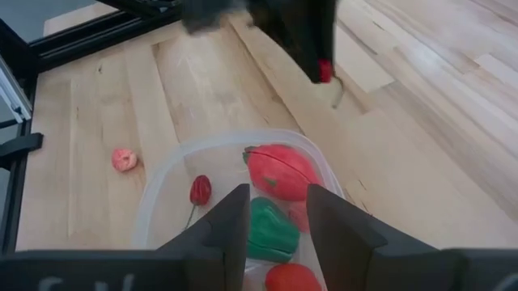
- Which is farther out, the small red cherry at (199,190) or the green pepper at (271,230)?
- The small red cherry.
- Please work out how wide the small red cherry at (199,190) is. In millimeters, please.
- 21 mm.
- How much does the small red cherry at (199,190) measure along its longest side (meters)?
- 0.029 m.
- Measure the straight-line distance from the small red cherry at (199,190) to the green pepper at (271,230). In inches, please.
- 3.5 in.
